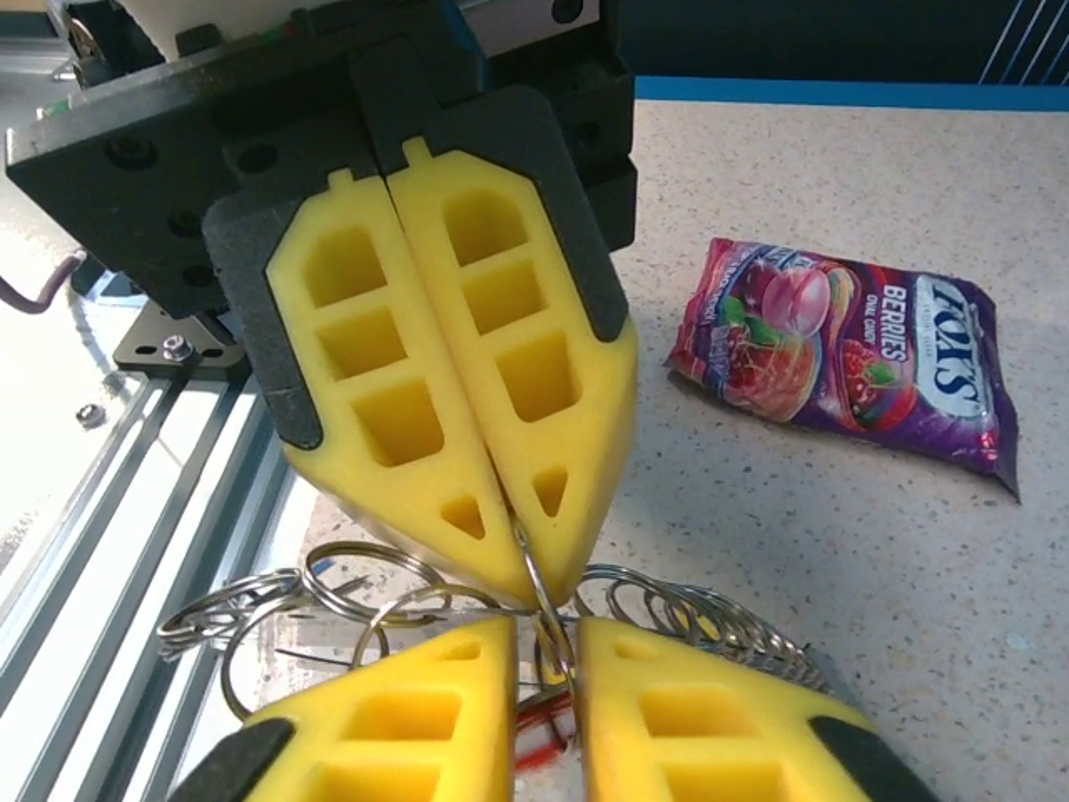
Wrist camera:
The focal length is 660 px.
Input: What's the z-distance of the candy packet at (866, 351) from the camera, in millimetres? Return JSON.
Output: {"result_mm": 305}
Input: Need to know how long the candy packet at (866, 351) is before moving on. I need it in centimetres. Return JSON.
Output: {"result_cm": 15.7}
